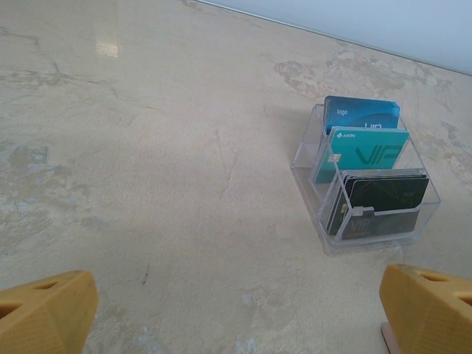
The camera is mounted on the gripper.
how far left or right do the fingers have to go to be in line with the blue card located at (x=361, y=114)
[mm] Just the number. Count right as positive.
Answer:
+118
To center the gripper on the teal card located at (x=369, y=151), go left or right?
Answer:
right
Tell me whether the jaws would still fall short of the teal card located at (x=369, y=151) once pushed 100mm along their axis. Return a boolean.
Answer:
true
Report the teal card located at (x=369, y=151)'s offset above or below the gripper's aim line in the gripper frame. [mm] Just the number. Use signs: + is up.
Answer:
-23
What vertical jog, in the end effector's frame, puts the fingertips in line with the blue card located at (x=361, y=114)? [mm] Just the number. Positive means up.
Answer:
+5
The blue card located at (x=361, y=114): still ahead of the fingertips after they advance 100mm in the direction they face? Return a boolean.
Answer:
true
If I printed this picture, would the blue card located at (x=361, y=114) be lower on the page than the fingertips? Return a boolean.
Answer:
false
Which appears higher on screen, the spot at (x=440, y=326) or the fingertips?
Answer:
the fingertips
